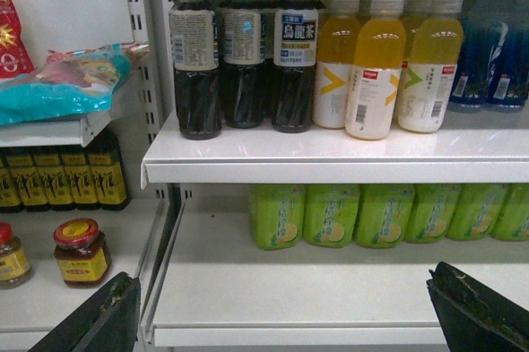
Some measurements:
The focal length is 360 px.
Q: Suppose you drive the end effector forward by 0.18m. Would you still come up short of the teal packet located at <40, 89>?
Options: Yes | No
A: Yes
Q: what sideways move puts the gripper in line with the teal packet located at <40, 89>?
Options: 0.254m to the right | 0.254m to the left
A: 0.254m to the left
